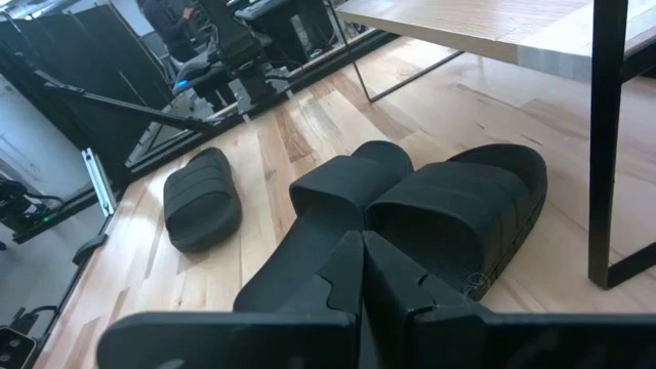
**Question:** In the real world, how wide is the black slide at 201,198? A rough figure will do.
**Answer:** 9cm wide.

